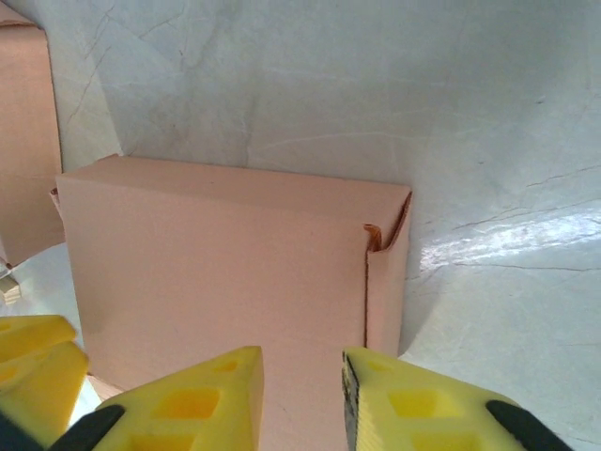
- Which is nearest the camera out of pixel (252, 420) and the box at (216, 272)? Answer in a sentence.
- Between the box at (216, 272) and pixel (252, 420), the nearer to the camera turns out to be pixel (252, 420).
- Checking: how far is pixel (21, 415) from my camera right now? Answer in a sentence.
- Seen from the camera, pixel (21, 415) lies at a depth of 13.5 cm.
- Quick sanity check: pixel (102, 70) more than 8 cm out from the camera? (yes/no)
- Yes
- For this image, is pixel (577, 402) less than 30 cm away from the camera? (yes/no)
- Yes
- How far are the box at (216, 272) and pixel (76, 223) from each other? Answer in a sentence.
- The actual distance between the box at (216, 272) and pixel (76, 223) is close to 7.6 cm.
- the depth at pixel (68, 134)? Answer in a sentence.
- From the viewpoint of this photo, pixel (68, 134) is 20.8 cm away.
